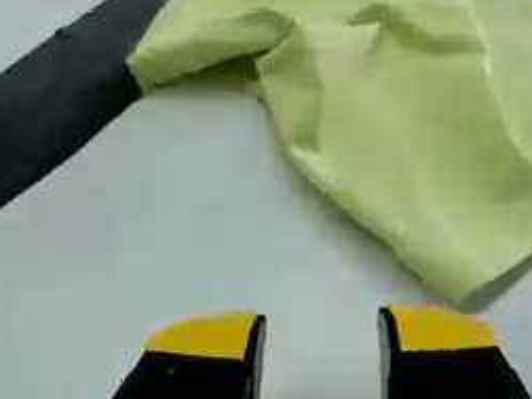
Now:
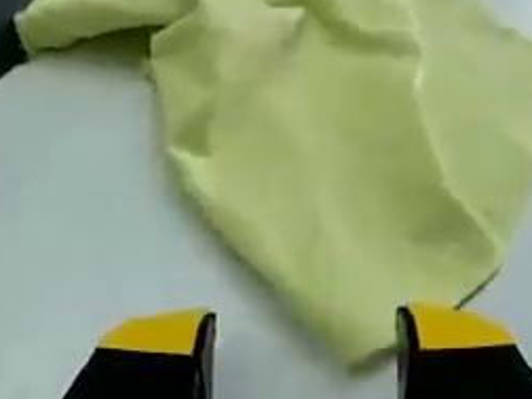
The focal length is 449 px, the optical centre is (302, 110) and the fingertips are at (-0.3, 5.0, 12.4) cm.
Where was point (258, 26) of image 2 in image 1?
[343, 42]
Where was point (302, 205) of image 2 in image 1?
[401, 183]
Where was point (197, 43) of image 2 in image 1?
[299, 60]
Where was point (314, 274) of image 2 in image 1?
[423, 235]
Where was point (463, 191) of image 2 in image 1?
out of view
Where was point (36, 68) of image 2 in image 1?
[152, 101]
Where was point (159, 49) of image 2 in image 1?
[265, 69]
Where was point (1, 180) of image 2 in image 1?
[137, 197]
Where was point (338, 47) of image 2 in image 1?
[414, 51]
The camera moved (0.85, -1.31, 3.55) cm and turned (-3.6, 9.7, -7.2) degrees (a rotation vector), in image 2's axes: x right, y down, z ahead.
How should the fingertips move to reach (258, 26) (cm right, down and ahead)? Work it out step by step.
Match in image 1: (343, 42)
Lens distortion: too large to triangulate
Depth by eye ~ 20.1 cm
Right of the camera = (x - centre x) * depth / focal length = (258 - 302) * 20.1 / 449 = -2.0 cm
Down from the camera = (y - centre y) * depth / focal length = (26 - 110) * 20.1 / 449 = -3.8 cm
From the fingertips = (right, down, depth) - fingertips = (-2.0, -3.8, 20.1) - (-0.3, 5.0, 12.4) = (-1.7, -8.8, 7.7) cm
Between the fingers? no
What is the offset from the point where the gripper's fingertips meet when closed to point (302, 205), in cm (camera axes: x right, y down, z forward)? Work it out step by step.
Match in image 1: (401, 183)
Lens distortion: small
Without the rotation = (401, 183) rotated by (3.6, -9.7, 7.2) degrees = (315, 160)
Disparity in y = 160 - 205 = -45 px
Pixels from centre = 160 - 110 = 50 px
Depth = (focal length * move down - pixels from centre * move ahead) / disparity = (449 * (-1.31) - 50 * 3.55) / (-45) = (-588.19 - 177.5) / (-45) = -765.69 / (-45) = 17.0 cm
Right of the camera = (x - centre x) * depth / focal length = (302 - 302) * 17.0 / 449 = 0.0 cm
Down from the camera = (y - centre y) * depth / focal length = (205 - 110) * 17.0 / 449 = 3.6 cm
From the fingertips = (right, down, depth) - fingertips = (0.0, 3.6, 17.0) - (-0.3, 5.0, 12.4) = (0.3, -1.4, 4.6) cm
Between the fingers? no
